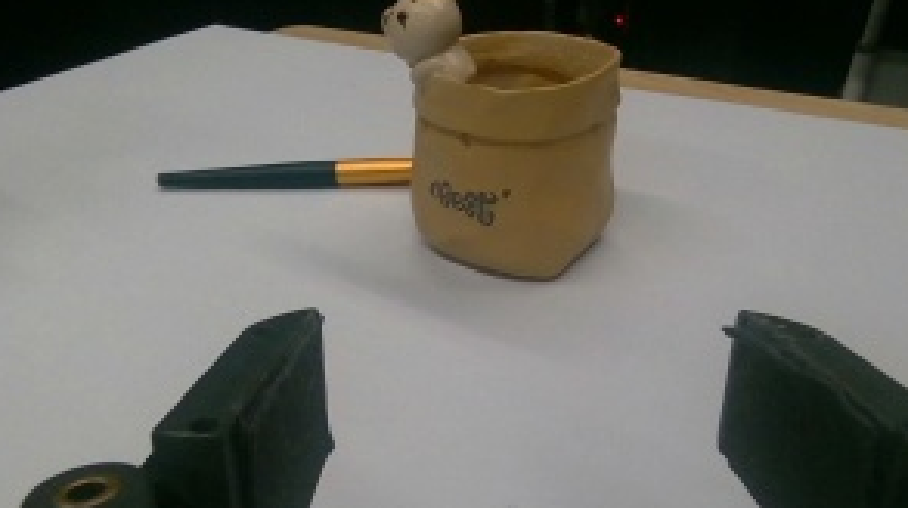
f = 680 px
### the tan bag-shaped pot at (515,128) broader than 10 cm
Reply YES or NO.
NO

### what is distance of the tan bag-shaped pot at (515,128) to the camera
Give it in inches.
9.1 in

